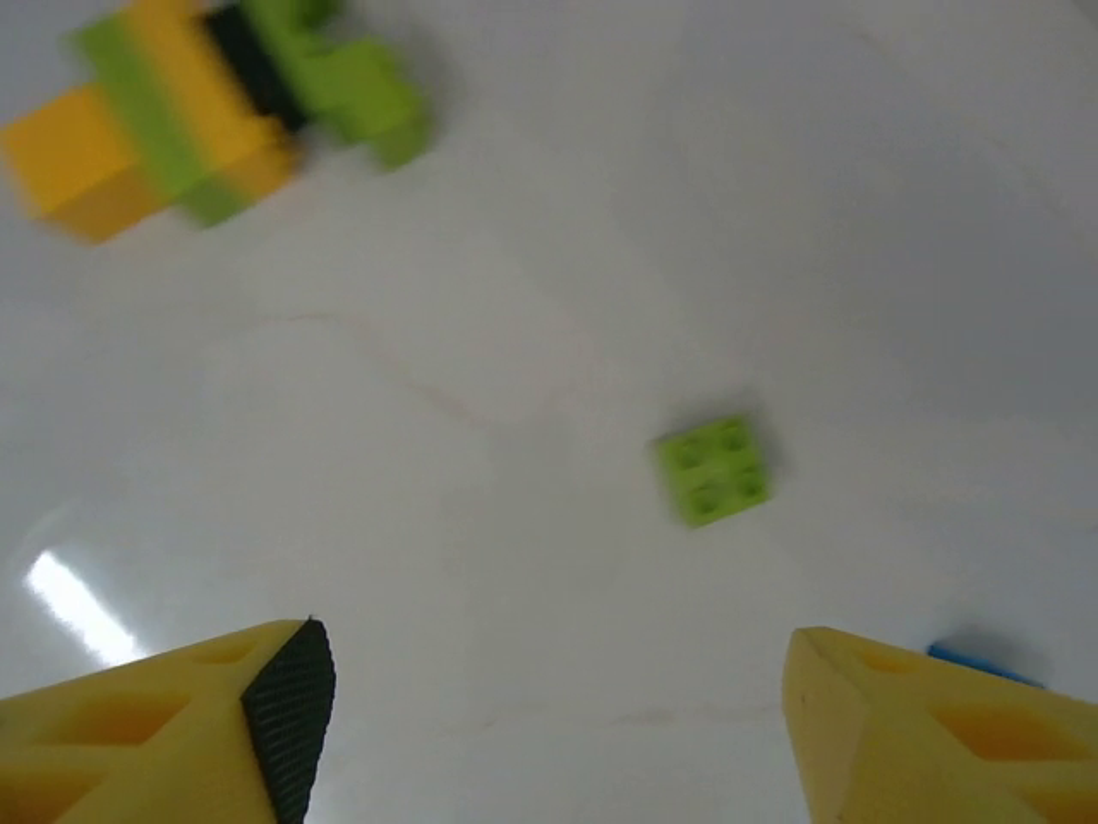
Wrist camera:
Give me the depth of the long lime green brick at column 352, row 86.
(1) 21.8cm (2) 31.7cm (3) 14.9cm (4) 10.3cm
(1)
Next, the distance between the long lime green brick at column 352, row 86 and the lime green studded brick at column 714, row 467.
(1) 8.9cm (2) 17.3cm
(2)
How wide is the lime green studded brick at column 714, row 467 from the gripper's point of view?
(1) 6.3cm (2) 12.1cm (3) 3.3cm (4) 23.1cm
(3)
